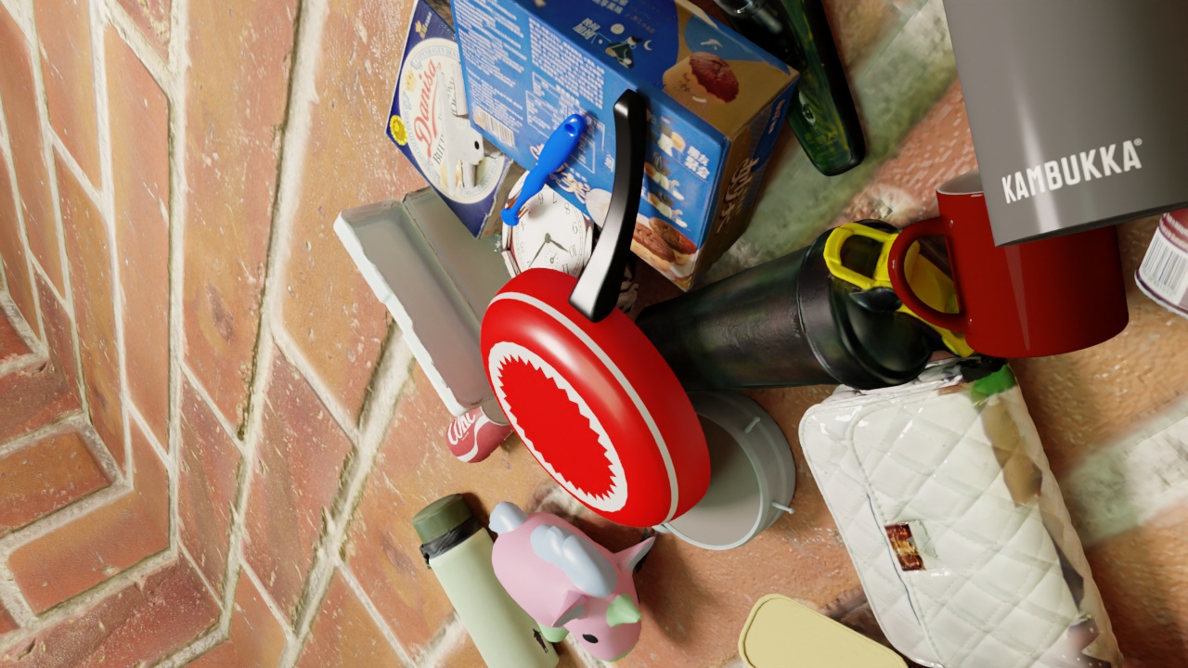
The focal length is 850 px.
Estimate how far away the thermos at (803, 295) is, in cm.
53.3
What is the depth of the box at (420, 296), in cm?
72.8
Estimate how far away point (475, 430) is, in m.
0.84
